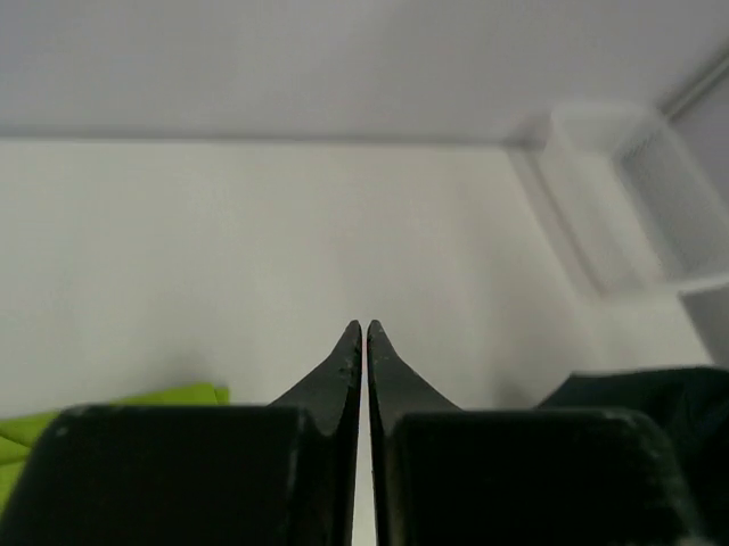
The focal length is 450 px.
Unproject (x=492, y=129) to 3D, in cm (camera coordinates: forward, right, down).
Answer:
(77.4, 22.2, -25.1)

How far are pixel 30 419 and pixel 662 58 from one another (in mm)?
971

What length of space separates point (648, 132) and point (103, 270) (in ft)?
3.018

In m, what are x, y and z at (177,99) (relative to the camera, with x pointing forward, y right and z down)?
(0.588, -0.244, -0.229)

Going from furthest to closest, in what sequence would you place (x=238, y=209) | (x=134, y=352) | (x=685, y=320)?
1. (x=685, y=320)
2. (x=238, y=209)
3. (x=134, y=352)

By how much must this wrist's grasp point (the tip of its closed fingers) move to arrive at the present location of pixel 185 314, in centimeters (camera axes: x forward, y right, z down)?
(38.6, -21.1, 3.0)

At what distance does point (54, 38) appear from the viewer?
48.8cm

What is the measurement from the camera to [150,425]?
0.117 ft

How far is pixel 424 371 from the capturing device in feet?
1.900

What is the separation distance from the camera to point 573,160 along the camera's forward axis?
0.701m

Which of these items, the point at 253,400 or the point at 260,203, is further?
the point at 260,203

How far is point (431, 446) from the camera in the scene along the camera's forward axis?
35 millimetres

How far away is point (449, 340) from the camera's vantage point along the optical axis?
1.995 ft

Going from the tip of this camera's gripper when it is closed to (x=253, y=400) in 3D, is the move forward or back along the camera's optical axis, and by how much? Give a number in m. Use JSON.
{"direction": "forward", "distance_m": 0.362}

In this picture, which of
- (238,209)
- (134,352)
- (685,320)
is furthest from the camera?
(685,320)

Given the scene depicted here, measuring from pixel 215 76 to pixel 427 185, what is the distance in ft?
1.129

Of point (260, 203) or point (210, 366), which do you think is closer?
point (210, 366)

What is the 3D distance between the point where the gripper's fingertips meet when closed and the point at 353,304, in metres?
0.447

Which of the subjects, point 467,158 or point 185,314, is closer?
point 185,314

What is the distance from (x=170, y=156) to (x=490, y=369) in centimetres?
52.9

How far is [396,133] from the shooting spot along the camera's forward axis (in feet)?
2.410

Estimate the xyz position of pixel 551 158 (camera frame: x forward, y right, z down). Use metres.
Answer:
(0.766, 0.322, -0.198)

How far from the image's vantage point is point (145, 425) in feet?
0.117

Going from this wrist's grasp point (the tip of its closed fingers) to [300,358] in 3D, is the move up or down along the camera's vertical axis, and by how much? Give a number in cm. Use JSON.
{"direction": "down", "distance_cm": 8.5}

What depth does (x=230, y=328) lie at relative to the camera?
54.2cm

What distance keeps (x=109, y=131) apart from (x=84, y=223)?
0.477 feet

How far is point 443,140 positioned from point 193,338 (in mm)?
516
